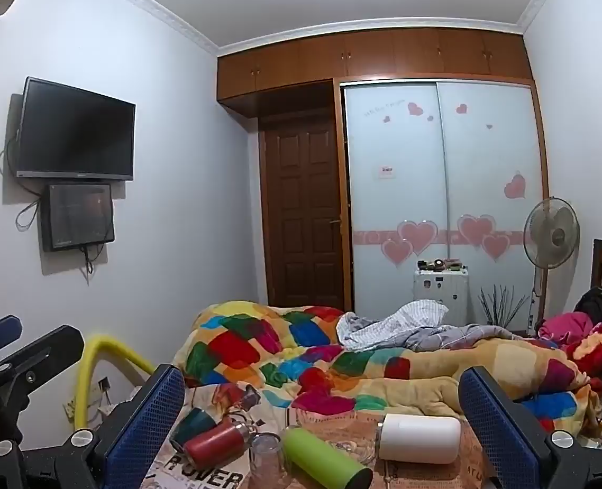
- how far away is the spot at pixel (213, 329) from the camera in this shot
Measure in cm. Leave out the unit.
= 111.4
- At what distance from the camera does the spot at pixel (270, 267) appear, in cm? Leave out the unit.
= 326.6
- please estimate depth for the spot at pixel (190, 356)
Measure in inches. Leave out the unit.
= 40.8
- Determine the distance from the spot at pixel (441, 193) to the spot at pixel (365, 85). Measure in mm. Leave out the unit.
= 990
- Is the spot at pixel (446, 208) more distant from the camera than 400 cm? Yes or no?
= No.
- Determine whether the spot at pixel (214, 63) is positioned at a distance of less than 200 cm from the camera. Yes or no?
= No.
